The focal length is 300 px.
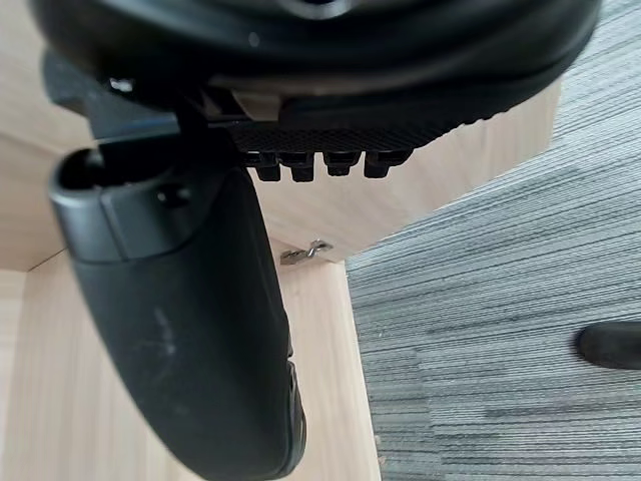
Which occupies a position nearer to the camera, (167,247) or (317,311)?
(167,247)

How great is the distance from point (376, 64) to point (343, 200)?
380 mm

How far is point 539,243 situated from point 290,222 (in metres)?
0.446

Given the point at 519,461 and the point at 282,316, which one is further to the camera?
the point at 519,461

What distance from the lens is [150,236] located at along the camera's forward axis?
4.3 centimetres

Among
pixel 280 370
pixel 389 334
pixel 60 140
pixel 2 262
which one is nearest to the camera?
pixel 280 370

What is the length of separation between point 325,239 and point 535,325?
38.8 centimetres

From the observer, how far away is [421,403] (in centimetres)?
57.2

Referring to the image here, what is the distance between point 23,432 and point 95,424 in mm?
167

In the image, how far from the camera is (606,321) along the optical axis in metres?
0.467

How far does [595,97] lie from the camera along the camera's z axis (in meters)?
0.552

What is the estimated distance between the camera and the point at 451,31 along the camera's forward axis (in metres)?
0.042

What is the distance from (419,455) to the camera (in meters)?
0.554

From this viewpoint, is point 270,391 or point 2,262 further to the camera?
point 2,262

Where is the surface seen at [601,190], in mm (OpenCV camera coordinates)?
(471, -88, 512)

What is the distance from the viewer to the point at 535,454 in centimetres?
47.2

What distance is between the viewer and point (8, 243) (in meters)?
0.348

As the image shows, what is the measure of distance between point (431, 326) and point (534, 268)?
0.210 meters

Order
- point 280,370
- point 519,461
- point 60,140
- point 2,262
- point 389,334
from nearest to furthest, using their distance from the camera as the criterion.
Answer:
point 280,370 → point 60,140 → point 2,262 → point 519,461 → point 389,334

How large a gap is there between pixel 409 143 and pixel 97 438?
35.3 centimetres

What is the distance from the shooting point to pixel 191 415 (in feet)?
0.183

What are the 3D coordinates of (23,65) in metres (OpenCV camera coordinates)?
(-0.189, -0.111, 0.183)

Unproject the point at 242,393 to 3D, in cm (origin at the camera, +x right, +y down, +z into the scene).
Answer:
(-1.6, 2.9, 5.7)
